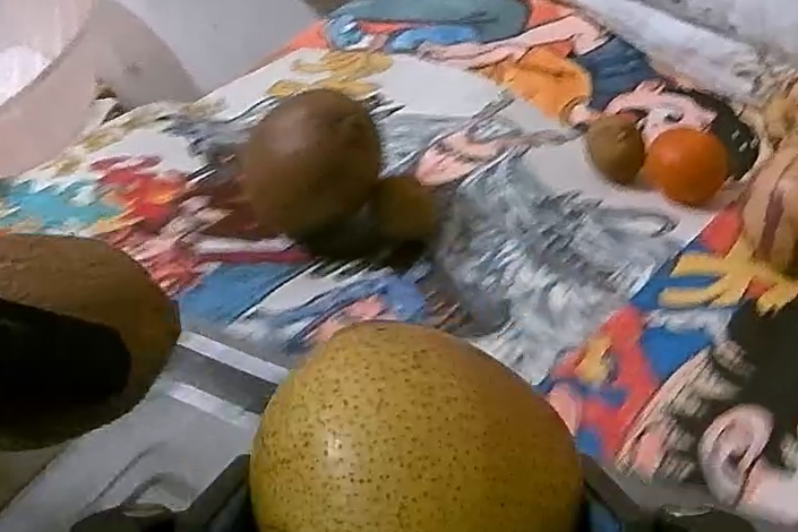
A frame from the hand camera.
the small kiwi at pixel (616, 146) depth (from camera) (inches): 14
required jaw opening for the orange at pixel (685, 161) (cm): 4
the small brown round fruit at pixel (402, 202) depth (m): 0.33
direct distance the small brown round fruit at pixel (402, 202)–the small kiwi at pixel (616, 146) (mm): 97
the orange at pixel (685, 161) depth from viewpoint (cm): 34
